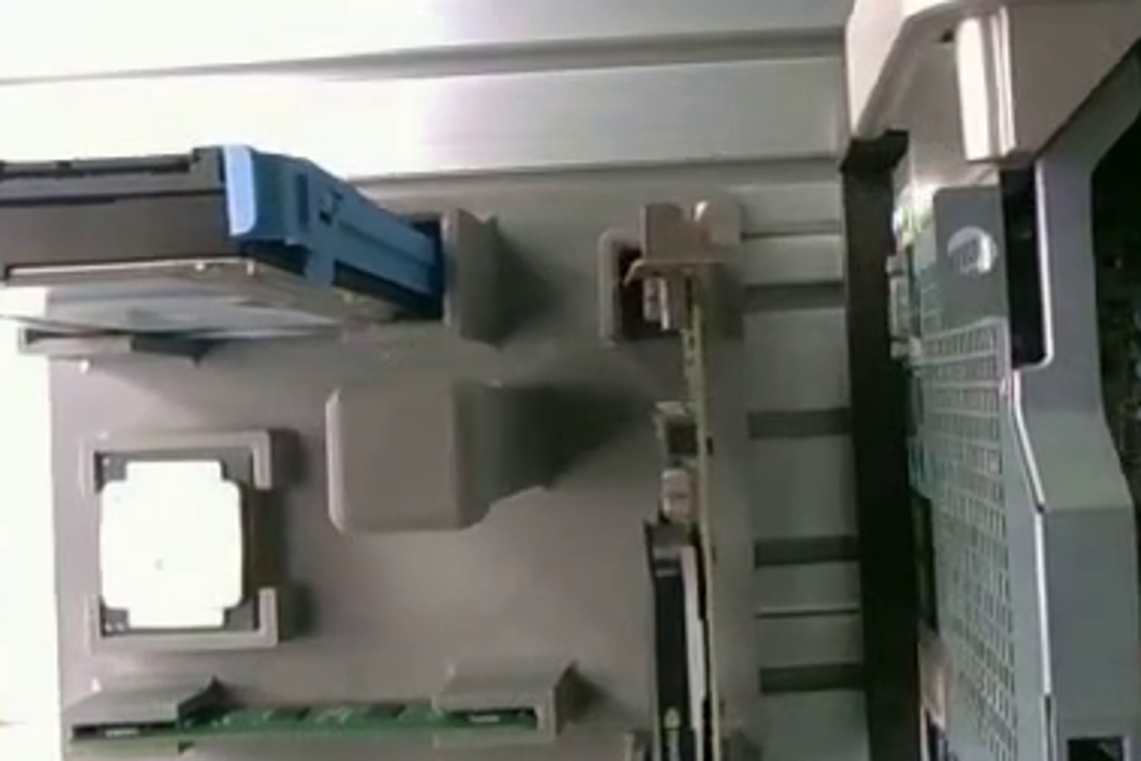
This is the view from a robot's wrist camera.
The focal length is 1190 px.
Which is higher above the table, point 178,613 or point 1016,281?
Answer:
point 1016,281
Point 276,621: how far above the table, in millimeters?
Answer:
19
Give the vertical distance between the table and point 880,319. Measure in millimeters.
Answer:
19
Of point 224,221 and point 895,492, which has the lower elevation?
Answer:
point 895,492
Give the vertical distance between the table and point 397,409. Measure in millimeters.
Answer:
145
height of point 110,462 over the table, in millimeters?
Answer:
18
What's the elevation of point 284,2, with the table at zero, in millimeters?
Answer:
0
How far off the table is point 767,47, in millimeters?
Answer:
0
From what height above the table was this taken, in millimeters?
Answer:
374
